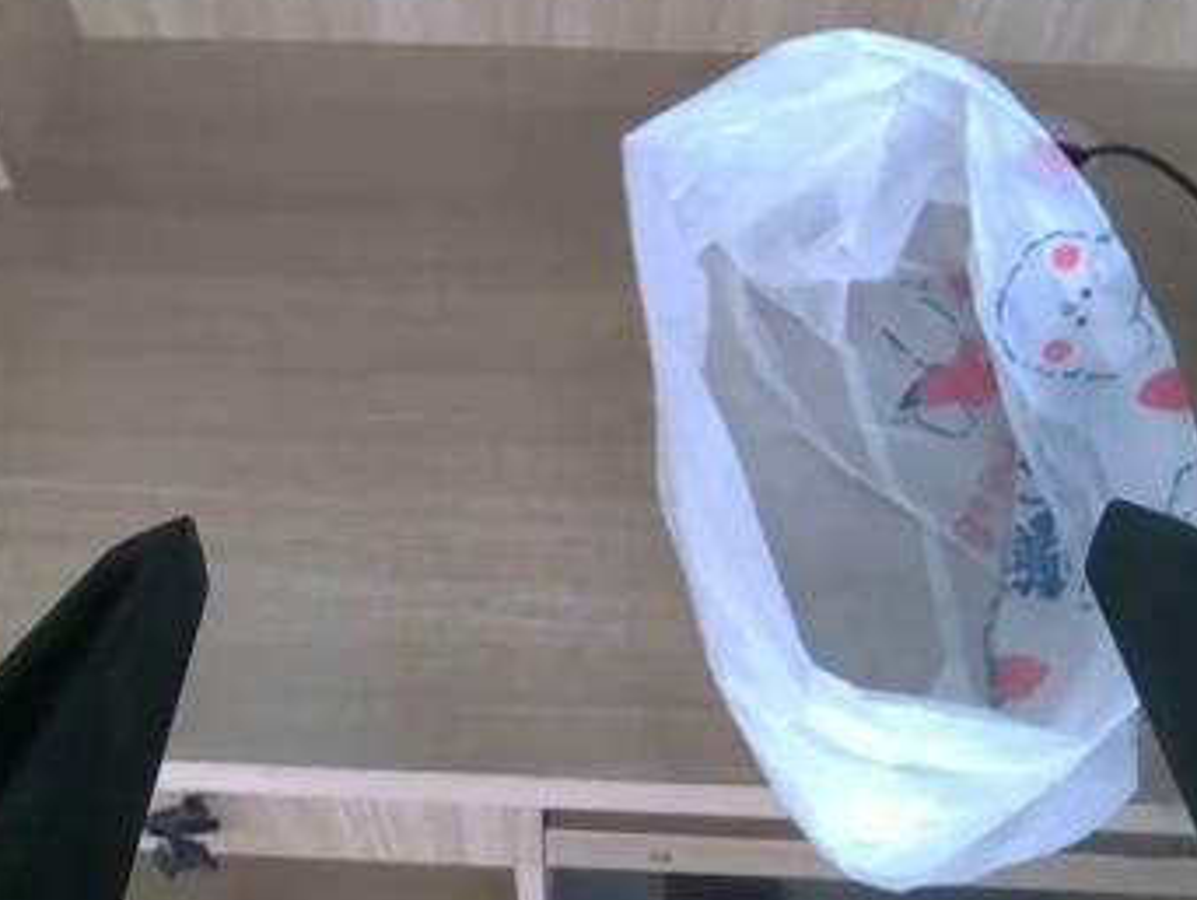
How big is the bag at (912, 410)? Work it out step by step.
True span ≈ 33.8 cm
Edge pixels: (800, 38), (1045, 853)
Apparent span = √((1045 − 800)² + (853 − 38)²) = 851 px
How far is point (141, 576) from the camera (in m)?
0.114
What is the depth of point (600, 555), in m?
0.500
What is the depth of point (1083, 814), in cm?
42.2
